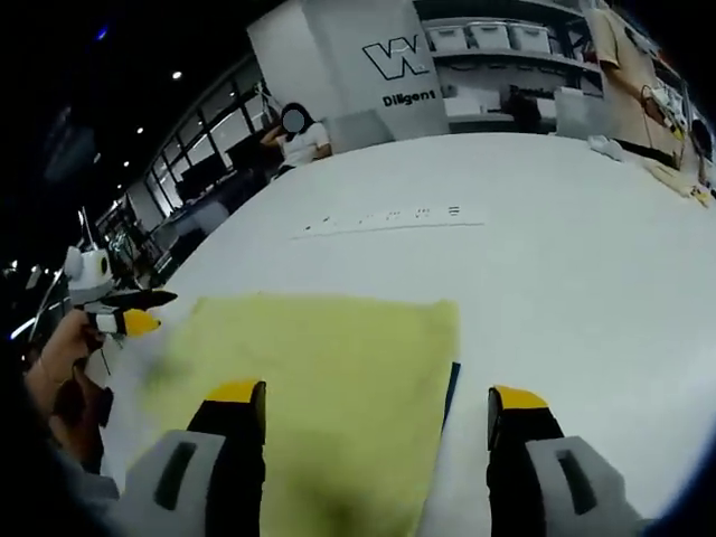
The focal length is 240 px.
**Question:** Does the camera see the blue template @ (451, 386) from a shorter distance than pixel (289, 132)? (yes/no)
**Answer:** Yes

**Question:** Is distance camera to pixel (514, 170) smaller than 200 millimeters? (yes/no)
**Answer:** No

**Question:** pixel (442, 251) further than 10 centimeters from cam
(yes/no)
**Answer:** Yes

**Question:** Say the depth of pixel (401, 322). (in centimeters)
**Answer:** About 18 centimeters

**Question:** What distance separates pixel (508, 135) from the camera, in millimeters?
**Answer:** About 558 millimeters

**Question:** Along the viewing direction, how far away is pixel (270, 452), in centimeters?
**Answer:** About 12 centimeters

